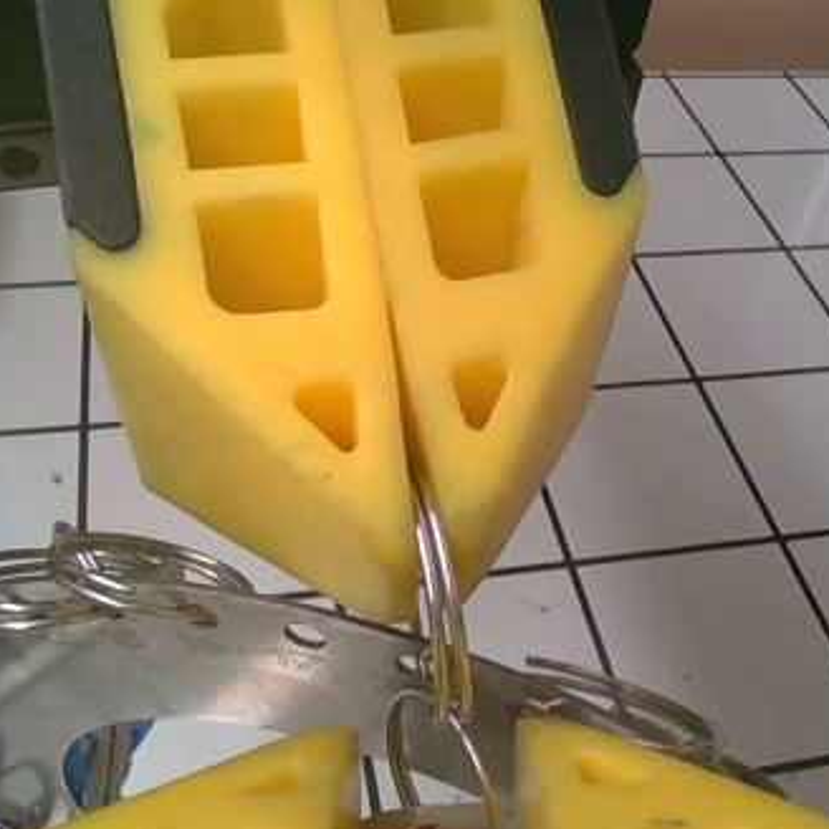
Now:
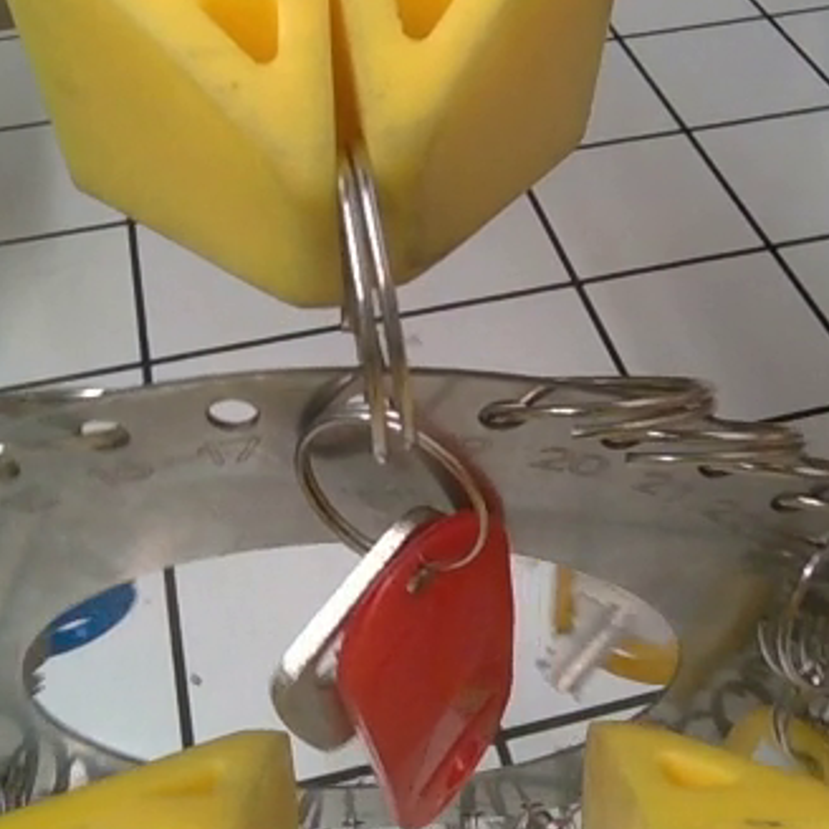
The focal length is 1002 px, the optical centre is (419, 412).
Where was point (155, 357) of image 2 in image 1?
[92, 422]
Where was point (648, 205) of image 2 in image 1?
hidden
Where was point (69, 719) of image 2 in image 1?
out of view
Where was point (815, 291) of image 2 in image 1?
[734, 432]
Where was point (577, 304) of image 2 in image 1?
hidden
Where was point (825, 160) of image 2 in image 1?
[756, 301]
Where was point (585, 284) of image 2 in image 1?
hidden
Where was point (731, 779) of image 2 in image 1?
on the gripper
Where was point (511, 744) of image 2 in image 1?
out of view
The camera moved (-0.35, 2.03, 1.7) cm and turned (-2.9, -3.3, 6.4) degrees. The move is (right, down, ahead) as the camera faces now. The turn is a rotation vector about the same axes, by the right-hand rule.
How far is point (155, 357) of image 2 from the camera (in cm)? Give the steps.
In image 1: (92, 422)
Lens distortion: small
Without the rotation = (92, 422) rotated by (2.9, 3.3, -6.4) degrees = (155, 404)
Shift in y = 404 - 357 = 47 px
Pixels from centre = 404 - 412 = -8 px
Depth = (focal length * move down - pixels from centre * move ahead) / shift = (1002 * 2.03 - (-8) * 1.7) / 47 = (2034.06 - (-13.6)) / 47 = 2047.66 / 47 = 43.6 cm
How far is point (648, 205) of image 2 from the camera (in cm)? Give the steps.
In image 1: hidden, so can't triangulate
Depth by eye ~ 50.5 cm
